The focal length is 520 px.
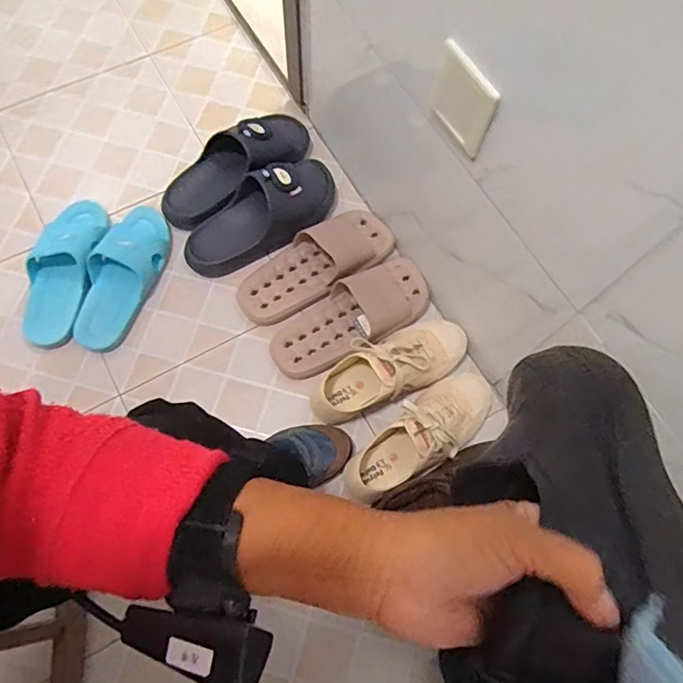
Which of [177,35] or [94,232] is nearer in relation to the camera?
[94,232]

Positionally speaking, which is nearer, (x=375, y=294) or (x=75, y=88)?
(x=375, y=294)

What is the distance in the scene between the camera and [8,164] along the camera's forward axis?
3.112 feet

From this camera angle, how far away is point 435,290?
34.58 inches

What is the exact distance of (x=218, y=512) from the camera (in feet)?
0.83

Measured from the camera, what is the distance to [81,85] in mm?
1002

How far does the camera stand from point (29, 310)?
0.85 meters

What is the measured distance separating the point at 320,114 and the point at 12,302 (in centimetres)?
62.0

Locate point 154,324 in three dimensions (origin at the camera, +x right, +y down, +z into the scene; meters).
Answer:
(-0.301, -0.027, 0.844)

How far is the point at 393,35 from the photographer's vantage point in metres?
0.87

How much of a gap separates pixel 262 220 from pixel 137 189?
0.865 ft

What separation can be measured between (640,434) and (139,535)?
0.900 feet

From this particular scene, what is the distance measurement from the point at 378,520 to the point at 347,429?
1.785 feet

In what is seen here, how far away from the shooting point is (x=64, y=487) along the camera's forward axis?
0.842 feet

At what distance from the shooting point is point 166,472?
26.4 centimetres

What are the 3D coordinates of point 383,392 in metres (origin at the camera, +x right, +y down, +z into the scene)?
(0.059, 0.071, 0.735)

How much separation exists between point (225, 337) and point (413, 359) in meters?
0.30

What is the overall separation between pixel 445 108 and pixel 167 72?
684mm

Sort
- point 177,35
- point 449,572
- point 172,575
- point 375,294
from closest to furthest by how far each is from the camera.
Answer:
point 449,572
point 172,575
point 375,294
point 177,35

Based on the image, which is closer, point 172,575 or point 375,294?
point 172,575

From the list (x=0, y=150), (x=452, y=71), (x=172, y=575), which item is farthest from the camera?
(x=0, y=150)

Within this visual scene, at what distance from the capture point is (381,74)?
926 millimetres

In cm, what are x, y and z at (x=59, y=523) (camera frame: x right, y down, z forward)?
(-13.9, 8.9, 25.8)
